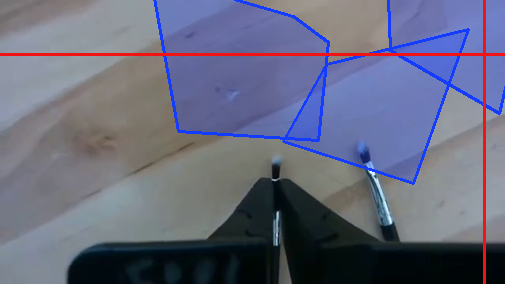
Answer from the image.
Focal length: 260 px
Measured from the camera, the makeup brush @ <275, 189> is 9.5cm away.
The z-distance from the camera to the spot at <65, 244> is 10.2cm.
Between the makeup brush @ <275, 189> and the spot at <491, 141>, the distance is 8.3cm.
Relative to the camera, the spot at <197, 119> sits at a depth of 9.2cm.
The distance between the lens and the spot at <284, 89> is 9.0cm.
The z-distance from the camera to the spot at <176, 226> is 10.0cm.
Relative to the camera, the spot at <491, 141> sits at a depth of 9.5cm.
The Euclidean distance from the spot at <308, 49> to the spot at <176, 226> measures 8.3cm.
